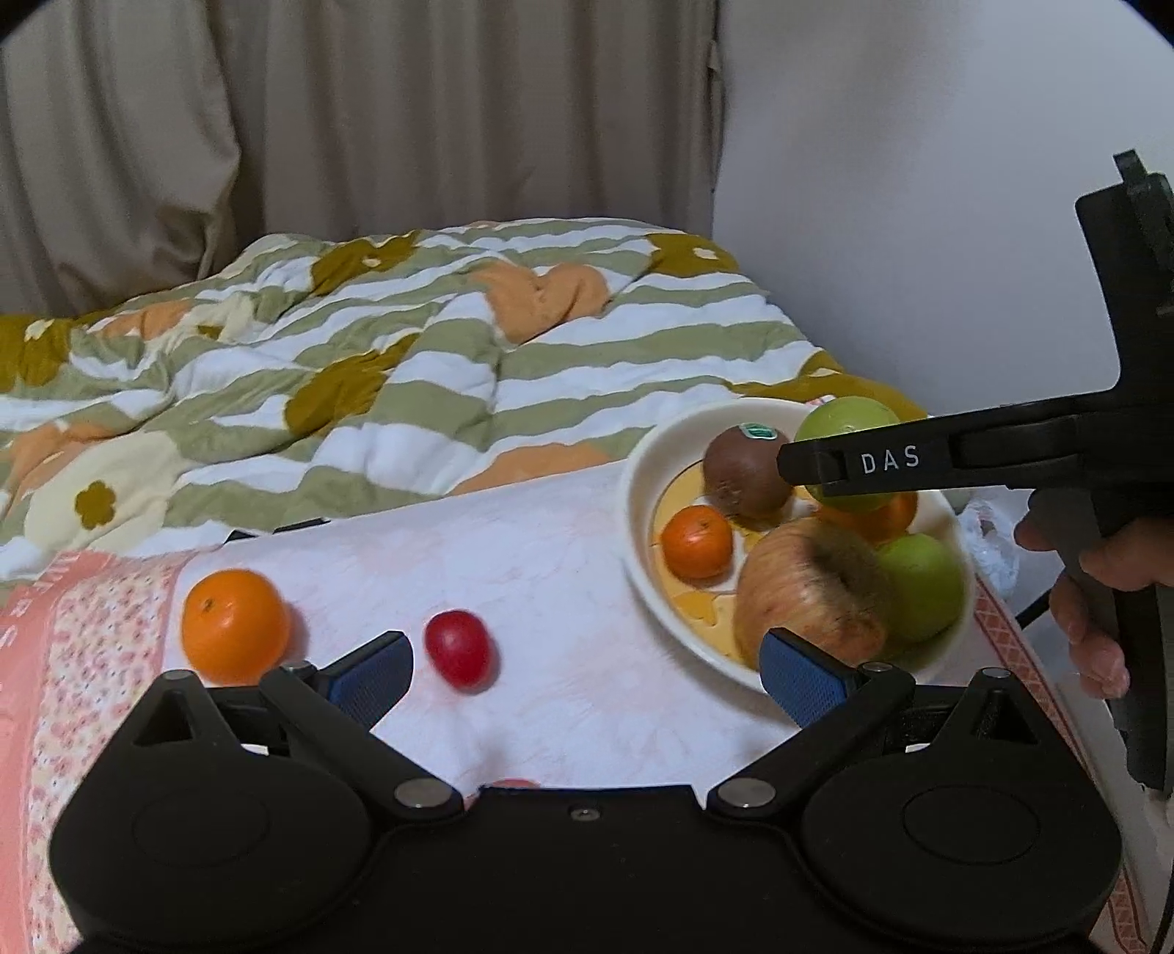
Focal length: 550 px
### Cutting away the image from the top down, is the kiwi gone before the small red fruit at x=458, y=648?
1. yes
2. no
1

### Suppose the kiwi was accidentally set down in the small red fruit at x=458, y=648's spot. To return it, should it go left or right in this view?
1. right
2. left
1

